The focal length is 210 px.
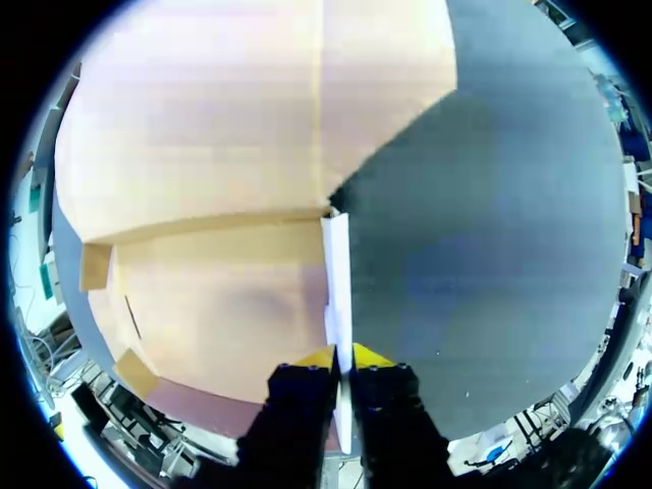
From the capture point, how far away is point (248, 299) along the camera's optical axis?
0.11m

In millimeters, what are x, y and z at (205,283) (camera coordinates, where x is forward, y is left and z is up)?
(112, 83, -13)

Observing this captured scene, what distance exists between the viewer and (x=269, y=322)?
0.380 ft

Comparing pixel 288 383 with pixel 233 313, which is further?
pixel 233 313

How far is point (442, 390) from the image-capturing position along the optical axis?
12.7cm

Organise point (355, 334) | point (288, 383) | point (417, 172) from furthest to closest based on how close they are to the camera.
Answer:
point (355, 334) → point (417, 172) → point (288, 383)

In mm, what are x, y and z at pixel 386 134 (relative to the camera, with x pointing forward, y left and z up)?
(88, -22, 61)

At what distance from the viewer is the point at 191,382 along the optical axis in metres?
0.14

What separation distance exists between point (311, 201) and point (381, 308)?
0.07 metres

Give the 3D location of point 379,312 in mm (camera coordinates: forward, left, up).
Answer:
(112, -21, -27)

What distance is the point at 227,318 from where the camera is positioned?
0.12m

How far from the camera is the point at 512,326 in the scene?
0.11m

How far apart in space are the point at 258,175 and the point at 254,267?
0.157 feet

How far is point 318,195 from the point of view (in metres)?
0.09

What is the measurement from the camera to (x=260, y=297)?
0.11 meters

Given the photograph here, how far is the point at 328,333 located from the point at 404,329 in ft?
0.14

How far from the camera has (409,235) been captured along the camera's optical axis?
0.10 metres

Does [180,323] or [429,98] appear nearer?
[429,98]

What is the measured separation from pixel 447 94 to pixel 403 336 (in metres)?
0.14

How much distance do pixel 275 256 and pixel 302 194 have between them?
34 mm

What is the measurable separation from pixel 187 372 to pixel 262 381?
0.08 metres

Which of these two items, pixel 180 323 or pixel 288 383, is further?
pixel 180 323

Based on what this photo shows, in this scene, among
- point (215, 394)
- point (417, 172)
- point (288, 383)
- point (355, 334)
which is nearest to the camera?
point (288, 383)
